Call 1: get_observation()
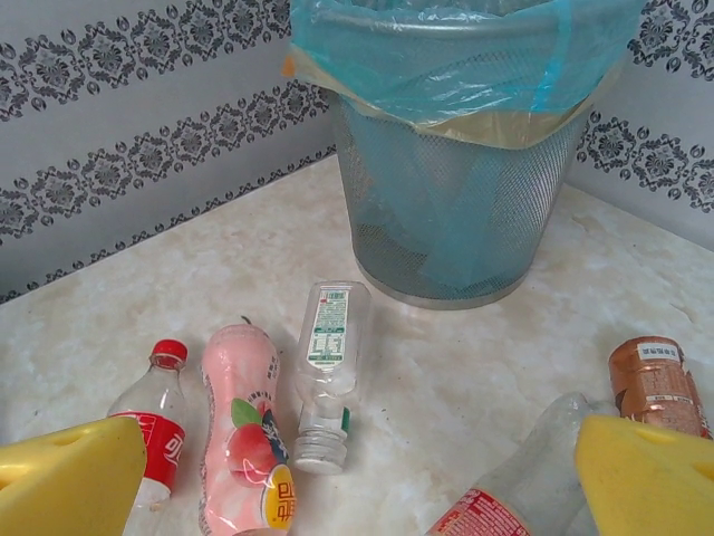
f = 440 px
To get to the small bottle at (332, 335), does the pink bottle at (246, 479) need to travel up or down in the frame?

up

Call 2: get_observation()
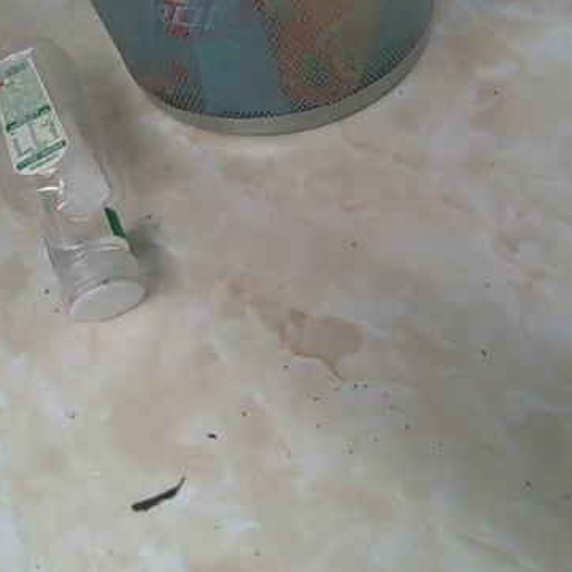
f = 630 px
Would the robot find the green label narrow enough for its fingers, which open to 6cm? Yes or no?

Yes

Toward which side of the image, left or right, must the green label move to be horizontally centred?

right

